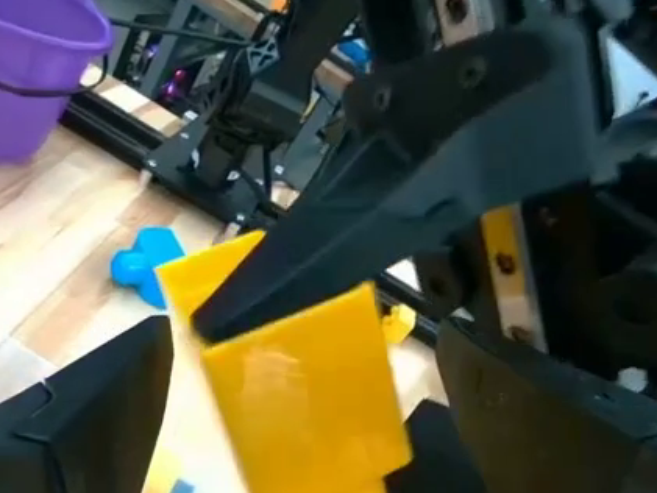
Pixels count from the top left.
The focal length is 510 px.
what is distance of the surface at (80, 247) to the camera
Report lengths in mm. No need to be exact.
387
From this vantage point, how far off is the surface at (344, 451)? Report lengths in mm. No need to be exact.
90
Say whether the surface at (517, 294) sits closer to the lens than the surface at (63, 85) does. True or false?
True.
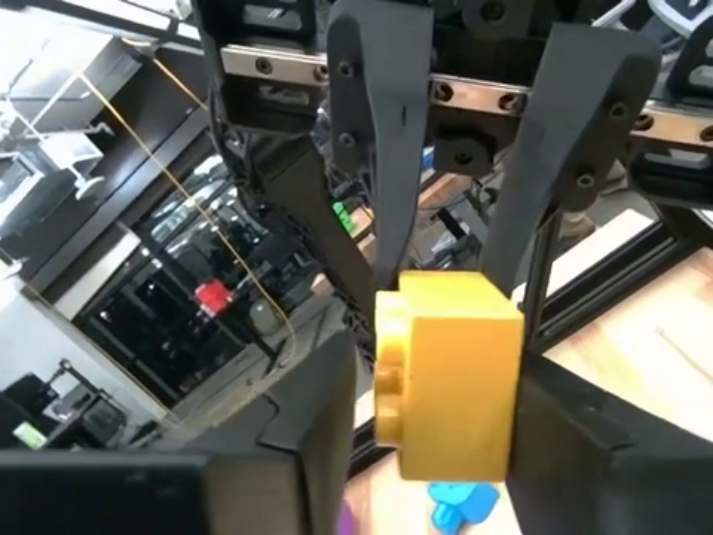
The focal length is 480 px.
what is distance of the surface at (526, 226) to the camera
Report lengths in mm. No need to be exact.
107
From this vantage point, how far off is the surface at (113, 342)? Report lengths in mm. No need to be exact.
4643
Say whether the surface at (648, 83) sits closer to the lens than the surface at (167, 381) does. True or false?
True.
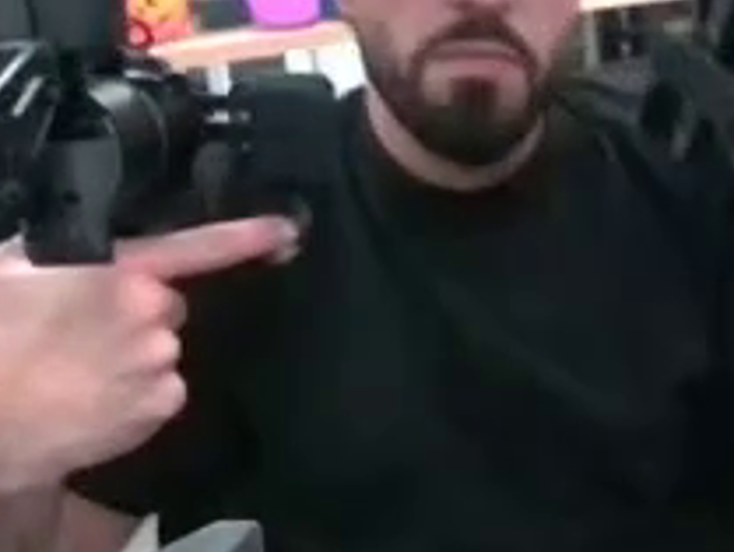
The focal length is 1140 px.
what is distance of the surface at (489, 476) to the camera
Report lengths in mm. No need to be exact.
647
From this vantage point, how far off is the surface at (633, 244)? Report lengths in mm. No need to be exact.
651
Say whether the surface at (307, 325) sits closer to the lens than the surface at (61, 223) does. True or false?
False.
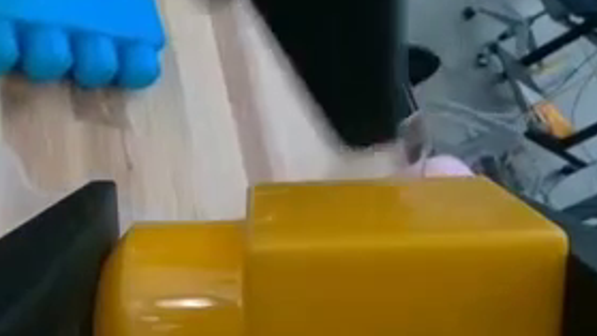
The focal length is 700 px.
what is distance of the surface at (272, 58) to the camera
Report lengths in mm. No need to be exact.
564
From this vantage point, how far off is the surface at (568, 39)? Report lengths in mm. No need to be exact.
3707
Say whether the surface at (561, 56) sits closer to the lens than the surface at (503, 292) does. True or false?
False.
